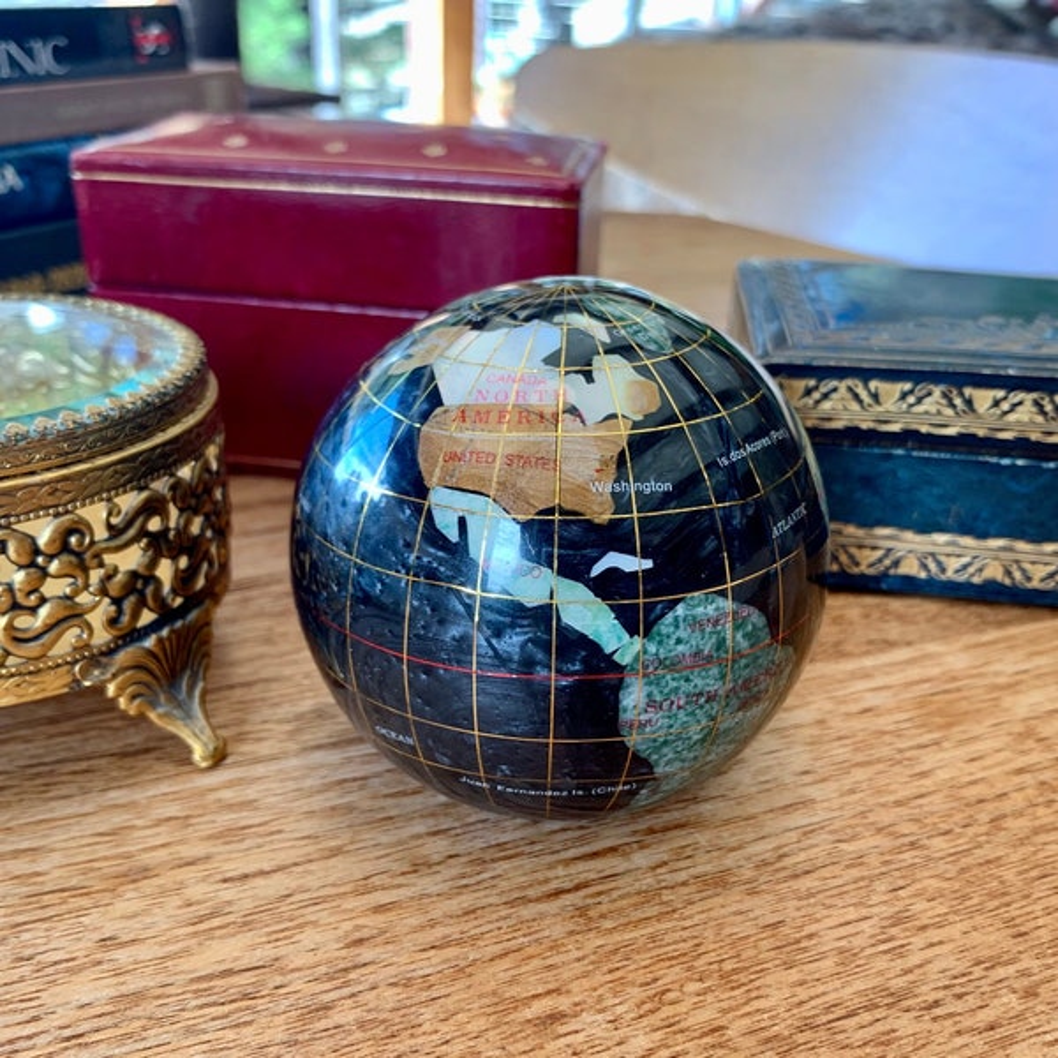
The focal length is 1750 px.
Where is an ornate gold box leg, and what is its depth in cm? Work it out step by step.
Pixel: (164, 681)
Edge pixels: (134, 644), (224, 753)
Span in the image = √((224 − 134)² + (753 − 644)²) = 141 px
Actual span ≈ 2.3 cm
Depth = focal length × actual span / span in the image = 1750 × 2.3 / 141 = 28.5 cm
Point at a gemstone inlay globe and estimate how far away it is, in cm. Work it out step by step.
Pixel: (561, 547)
Edge pixels: (402, 764), (720, 335)
Span in the image = √((720 − 402)² + (764 − 335)²) = 534 px
Actual span ≈ 7.2 cm
Depth = focal length × actual span / span in the image = 1750 × 7.2 / 534 = 23.6 cm
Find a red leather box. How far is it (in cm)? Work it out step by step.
Pixel: (321, 242)
Edge pixels: (89, 274), (596, 200)
Span in the image = √((596 − 89)² + (274 − 200)²) = 512 px
Actual span ≈ 10.9 cm
Depth = focal length × actual span / span in the image = 1750 × 10.9 / 512 = 37.3 cm
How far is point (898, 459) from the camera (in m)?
0.33
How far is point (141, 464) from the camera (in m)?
0.27
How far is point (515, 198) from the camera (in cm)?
35.3
